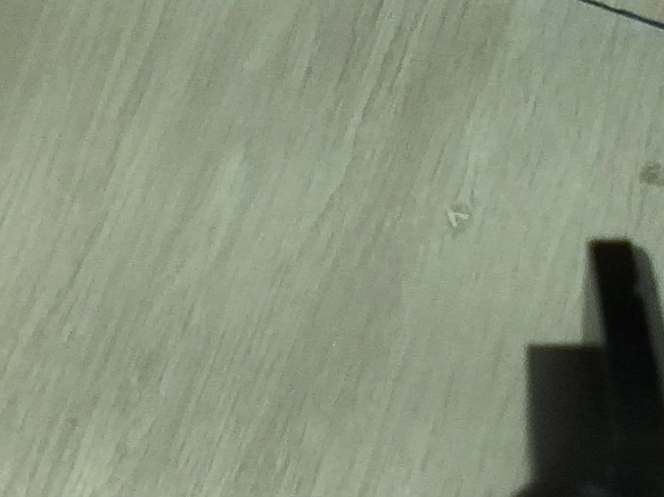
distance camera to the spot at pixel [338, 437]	369 mm
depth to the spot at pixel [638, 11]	393 mm
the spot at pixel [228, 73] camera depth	390 mm
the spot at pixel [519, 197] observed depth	382 mm
